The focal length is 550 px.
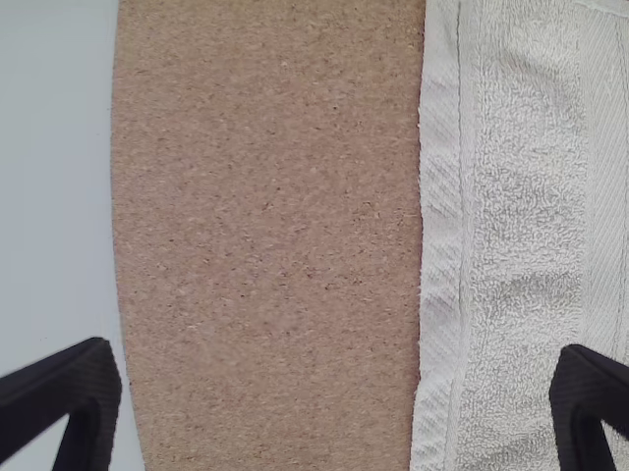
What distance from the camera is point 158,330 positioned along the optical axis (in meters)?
0.188

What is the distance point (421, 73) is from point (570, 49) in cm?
6.1

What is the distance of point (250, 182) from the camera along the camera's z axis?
18.2 cm

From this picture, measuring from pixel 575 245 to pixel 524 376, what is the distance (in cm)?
5.3

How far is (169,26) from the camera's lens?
17.7 centimetres

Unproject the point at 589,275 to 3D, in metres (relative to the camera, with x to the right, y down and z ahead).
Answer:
(0.094, 0.011, 0.184)

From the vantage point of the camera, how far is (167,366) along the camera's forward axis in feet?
0.619

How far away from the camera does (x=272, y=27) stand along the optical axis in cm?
17.6

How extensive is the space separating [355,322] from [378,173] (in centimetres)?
5.2

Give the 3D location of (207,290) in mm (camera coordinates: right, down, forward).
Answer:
(-46, 16, 186)

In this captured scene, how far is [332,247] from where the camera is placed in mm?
184

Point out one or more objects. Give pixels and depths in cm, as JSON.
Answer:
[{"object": "towel", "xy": [521, 235], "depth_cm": 18.2}]

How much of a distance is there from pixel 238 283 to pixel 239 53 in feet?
0.266

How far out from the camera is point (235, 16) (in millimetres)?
176

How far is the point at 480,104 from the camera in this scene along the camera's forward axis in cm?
17.8
